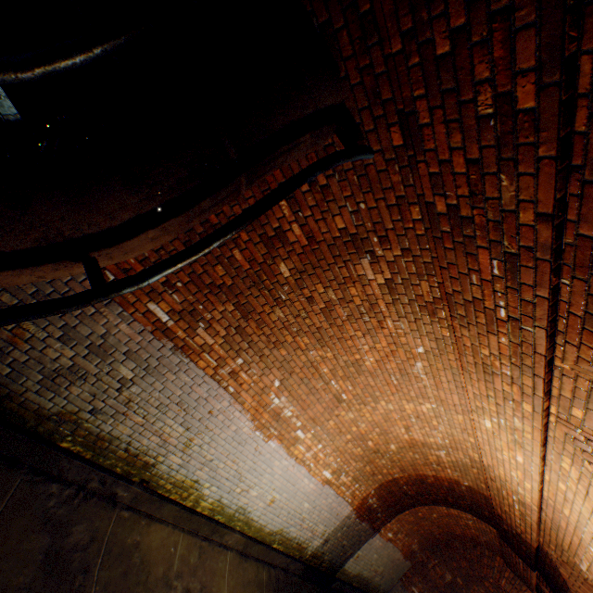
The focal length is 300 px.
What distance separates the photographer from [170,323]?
137 inches

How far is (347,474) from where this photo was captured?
6.55 meters

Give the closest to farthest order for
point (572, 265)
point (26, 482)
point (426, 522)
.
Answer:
point (572, 265) → point (26, 482) → point (426, 522)

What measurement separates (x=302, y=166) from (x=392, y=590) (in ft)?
48.4

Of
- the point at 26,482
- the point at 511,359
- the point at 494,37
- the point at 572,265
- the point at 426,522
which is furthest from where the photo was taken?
the point at 426,522

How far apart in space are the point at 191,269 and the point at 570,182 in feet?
10.3

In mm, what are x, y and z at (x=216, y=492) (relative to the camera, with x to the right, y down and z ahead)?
(-1308, 3199, 4840)

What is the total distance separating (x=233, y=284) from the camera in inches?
140

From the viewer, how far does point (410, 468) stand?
698cm

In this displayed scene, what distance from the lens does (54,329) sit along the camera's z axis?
295 cm

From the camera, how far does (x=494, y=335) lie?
8.44ft

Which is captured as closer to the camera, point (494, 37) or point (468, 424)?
point (494, 37)

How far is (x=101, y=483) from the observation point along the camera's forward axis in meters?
3.67

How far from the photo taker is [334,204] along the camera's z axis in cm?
281

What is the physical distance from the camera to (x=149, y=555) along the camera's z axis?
392 cm

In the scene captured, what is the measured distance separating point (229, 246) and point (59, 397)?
8.05 ft

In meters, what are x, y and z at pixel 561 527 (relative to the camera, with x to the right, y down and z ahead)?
(3.82, 3.34, 4.29)

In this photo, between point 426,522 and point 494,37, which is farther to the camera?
point 426,522

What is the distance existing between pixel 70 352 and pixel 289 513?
535cm

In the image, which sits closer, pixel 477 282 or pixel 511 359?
pixel 477 282

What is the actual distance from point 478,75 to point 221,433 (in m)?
4.78

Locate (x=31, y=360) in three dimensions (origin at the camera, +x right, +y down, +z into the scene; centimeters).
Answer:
(-264, 64, 296)

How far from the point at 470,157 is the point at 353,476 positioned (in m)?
6.96
